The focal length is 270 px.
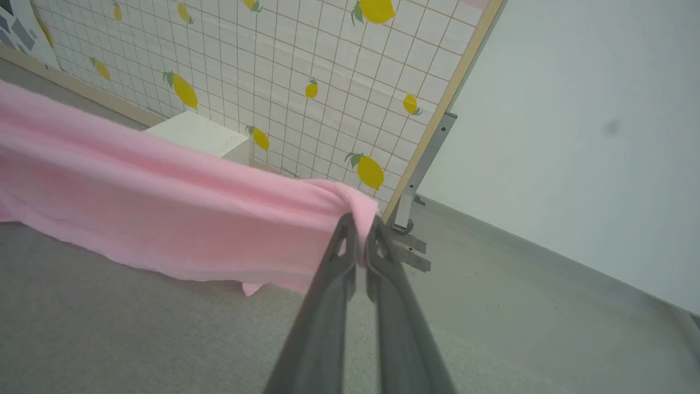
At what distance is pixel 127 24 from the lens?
0.702 metres

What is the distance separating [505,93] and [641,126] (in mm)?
326

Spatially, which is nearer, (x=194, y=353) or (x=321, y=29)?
(x=194, y=353)

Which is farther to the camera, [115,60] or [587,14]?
[115,60]

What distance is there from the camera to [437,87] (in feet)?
1.833

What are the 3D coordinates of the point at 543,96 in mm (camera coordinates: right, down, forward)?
(473, -245, 652)

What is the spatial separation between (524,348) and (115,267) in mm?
846

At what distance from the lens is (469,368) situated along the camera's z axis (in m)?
0.278

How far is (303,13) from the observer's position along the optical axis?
55.5 centimetres

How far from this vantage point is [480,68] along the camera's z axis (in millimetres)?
661

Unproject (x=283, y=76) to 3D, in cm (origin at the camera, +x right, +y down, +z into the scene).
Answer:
(-16.3, -29.0, 65.2)

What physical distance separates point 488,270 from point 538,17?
676mm

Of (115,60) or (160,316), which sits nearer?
(160,316)

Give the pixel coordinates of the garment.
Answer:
(164, 219)

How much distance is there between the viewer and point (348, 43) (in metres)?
0.562

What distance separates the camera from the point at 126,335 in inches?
8.09

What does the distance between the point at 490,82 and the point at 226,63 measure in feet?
2.198

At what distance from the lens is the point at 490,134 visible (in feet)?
2.451
